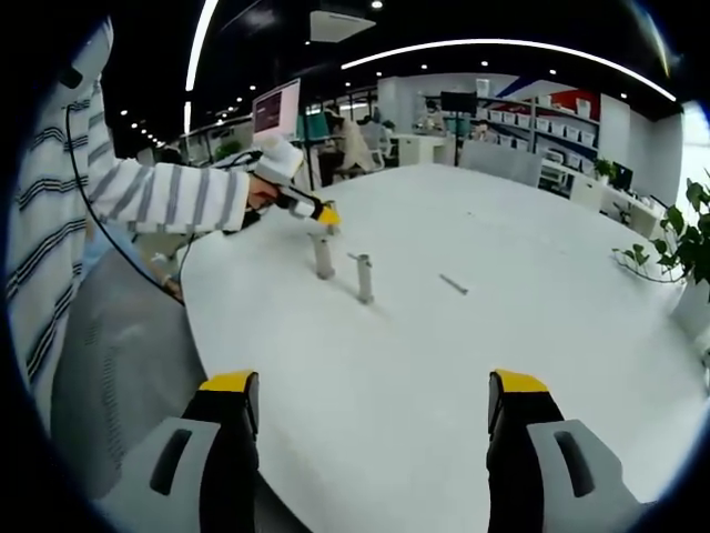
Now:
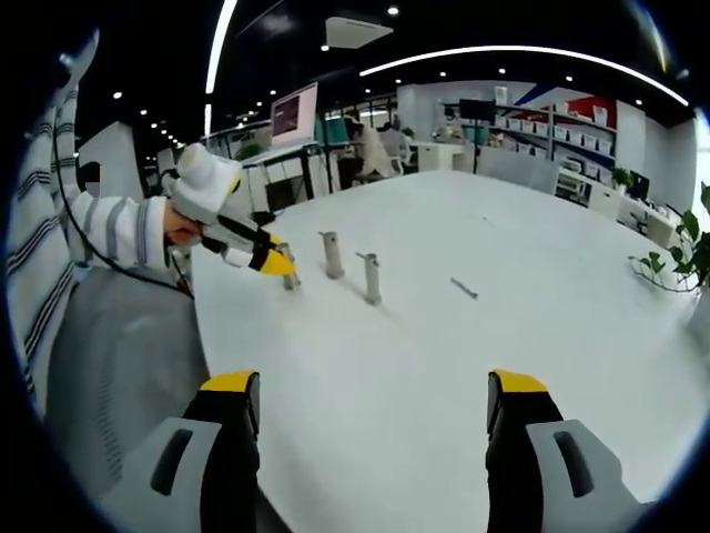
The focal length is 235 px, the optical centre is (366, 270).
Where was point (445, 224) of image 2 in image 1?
[431, 220]
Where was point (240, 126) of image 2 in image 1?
[219, 122]
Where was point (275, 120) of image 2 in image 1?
[257, 117]
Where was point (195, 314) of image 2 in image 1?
[188, 321]
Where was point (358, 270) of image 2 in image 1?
[350, 271]
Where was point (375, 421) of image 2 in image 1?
[379, 419]
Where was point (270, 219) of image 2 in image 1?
[255, 218]
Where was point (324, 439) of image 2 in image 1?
[331, 440]
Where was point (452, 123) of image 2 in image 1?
[433, 116]
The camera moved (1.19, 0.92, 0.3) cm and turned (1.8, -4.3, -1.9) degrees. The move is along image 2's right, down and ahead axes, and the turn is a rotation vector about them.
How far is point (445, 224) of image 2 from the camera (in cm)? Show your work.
Same point in image 1: (431, 220)
Lens distortion: small
With the camera's turn undone = (431, 220) rotated by (-1.8, 4.3, 1.9) degrees = (452, 229)
Shift in x = 452 − 445 = 7 px, too small to triangulate
Depth ≈ 47.7 cm
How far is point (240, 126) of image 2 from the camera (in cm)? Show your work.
Same point in image 1: (219, 122)
Lens distortion: too large to triangulate
Depth ≈ 392.3 cm
